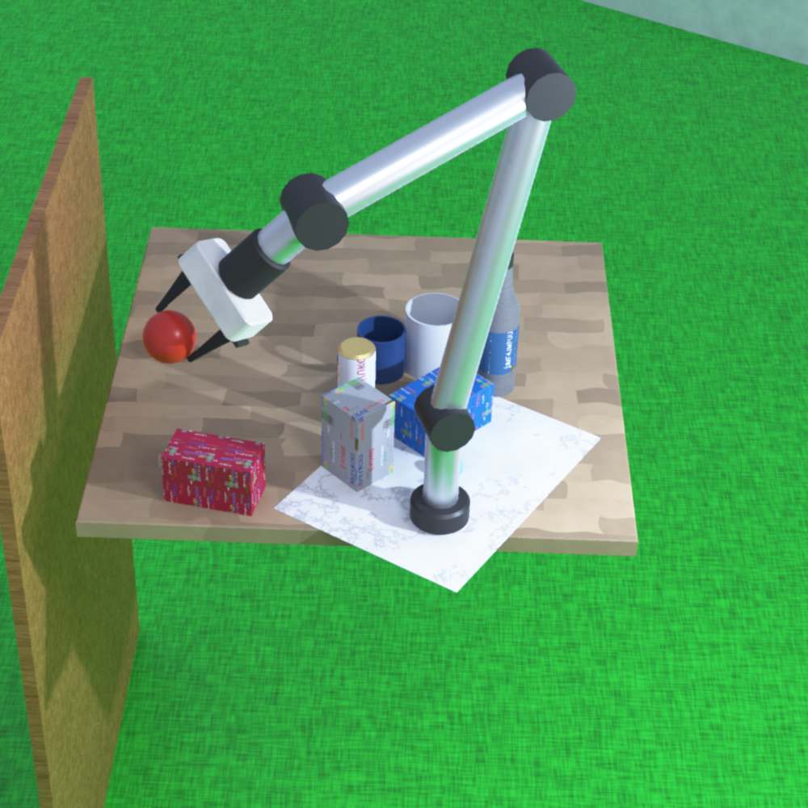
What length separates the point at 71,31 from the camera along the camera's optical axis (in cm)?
577.2

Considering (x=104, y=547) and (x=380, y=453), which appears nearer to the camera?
(x=380, y=453)

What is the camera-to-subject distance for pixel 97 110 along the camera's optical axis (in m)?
5.357

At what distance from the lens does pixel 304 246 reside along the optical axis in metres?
2.007

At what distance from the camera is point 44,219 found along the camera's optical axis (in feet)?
8.391

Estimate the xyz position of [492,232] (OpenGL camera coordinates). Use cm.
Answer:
(10.7, 20.8, -218.7)

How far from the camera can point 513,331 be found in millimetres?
2624

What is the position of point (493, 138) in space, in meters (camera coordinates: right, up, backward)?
(0.261, 0.775, -5.282)

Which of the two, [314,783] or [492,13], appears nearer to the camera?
[314,783]

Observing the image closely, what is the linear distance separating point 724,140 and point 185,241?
2.694 m

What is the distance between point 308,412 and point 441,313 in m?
0.266

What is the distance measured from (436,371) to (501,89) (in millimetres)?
627

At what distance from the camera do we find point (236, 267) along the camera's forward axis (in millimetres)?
2054

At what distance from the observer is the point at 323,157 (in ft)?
16.944

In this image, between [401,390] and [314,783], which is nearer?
[401,390]

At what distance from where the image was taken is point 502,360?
264.7cm

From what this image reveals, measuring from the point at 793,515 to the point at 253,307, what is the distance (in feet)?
7.089
